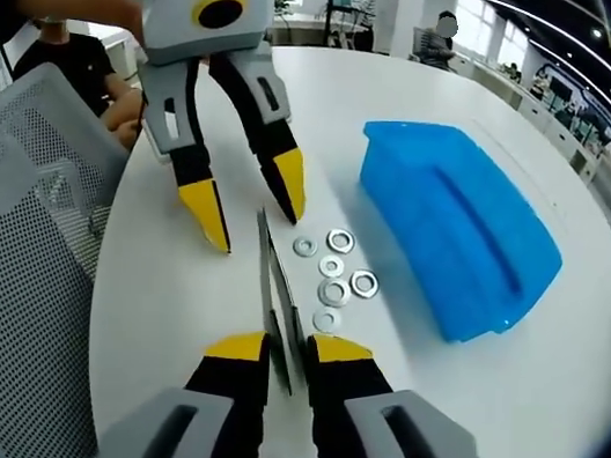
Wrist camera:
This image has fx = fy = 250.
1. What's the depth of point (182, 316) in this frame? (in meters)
The estimated depth of point (182, 316) from the camera is 0.121 meters.
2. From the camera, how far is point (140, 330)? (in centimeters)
The camera is separated from point (140, 330) by 11.1 centimeters.
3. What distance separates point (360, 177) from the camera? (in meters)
The distance from the camera to point (360, 177) is 0.205 meters.
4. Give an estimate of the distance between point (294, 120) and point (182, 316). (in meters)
The segment joining point (294, 120) and point (182, 316) has a length of 0.233 meters.
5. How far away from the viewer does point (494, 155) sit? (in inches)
Seen from the camera, point (494, 155) lies at a depth of 11.5 inches.
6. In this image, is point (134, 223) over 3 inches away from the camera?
Yes
